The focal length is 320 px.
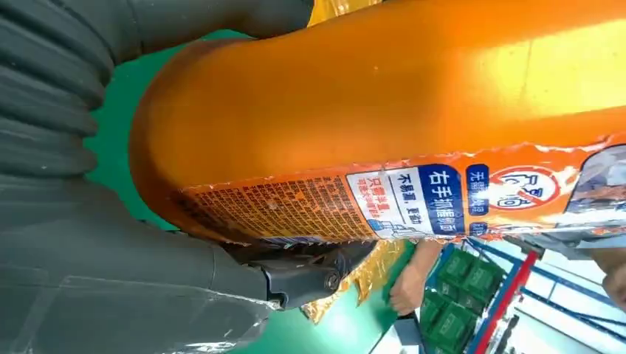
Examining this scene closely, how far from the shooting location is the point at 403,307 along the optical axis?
30.08 inches

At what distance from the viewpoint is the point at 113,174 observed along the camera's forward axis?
0.242m

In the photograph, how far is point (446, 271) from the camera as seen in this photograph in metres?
3.133

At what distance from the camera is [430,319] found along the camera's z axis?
9.392ft

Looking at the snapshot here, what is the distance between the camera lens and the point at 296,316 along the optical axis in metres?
0.505

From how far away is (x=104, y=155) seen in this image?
233 mm

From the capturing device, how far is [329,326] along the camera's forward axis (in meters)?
0.603

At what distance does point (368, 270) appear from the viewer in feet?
2.068

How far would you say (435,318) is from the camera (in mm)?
2848

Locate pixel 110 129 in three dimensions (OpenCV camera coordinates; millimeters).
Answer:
(-147, -36, 230)

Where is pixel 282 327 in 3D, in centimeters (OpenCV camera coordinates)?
(-4.7, 22.7, 48.4)
